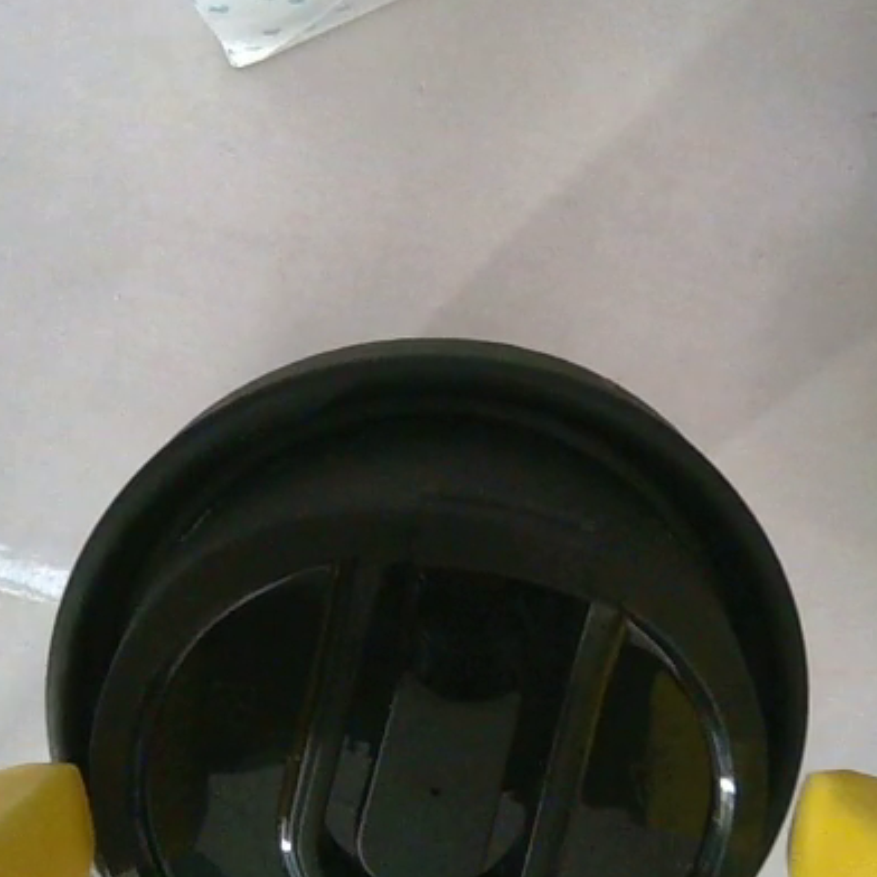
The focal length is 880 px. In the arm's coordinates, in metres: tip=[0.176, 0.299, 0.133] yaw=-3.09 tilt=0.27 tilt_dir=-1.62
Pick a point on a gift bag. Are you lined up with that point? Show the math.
Gift bag: at (262, 5)
Going straight down, the gripper lands at: (442, 811)
Gap right in the picture ≈ -0.034 m
Gap up in the picture ≈ 0.115 m
Picture right, in the arm's axes = (cos(yaw), sin(yaw)) = (cos(-3.09), sin(-3.09)) = (-0.999, -0.052)
Picture up, in the arm's axes = (-sin(yaw), cos(yaw)) = (0.052, -0.999)
Move = gap right × picture right + gap up × picture up = -0.034 × (-0.999, -0.052) + 0.115 × (0.052, -0.999) = (0.040, -0.113) m
New position = tip + move = (0.176, 0.299) + (0.040, -0.113) = (0.216, 0.186) m
Distance to move = √(0.040² + (-0.113)²) = 0.120 m
Lined up (within 0.02 m)? 0.120 ≥ 0.02, so no
